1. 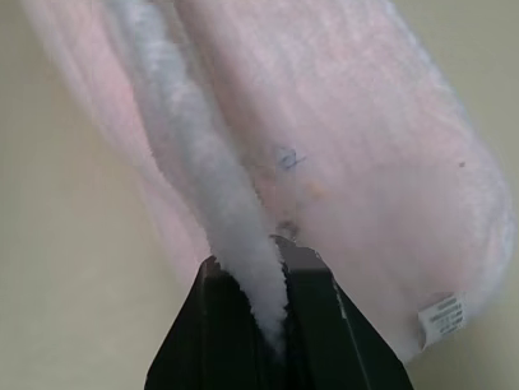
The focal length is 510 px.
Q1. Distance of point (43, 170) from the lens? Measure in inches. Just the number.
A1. 6.7

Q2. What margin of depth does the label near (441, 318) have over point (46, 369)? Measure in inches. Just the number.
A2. 1.3

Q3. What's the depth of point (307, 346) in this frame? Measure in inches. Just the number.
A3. 2.5

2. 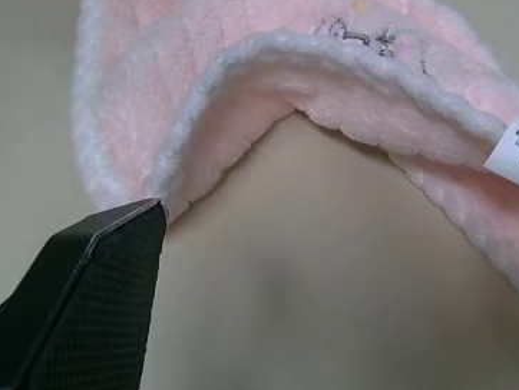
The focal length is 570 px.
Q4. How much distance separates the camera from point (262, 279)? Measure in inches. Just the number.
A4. 6.1

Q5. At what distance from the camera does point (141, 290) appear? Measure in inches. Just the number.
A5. 3.6

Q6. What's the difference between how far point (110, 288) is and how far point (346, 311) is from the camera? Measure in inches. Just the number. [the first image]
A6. 3.7

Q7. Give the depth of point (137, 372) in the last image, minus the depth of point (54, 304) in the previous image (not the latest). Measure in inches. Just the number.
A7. -2.7

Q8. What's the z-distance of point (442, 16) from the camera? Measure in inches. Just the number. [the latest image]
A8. 8.4

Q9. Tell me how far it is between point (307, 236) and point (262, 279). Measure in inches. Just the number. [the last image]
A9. 0.8

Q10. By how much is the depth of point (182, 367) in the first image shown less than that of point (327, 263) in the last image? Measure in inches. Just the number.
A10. 3.9

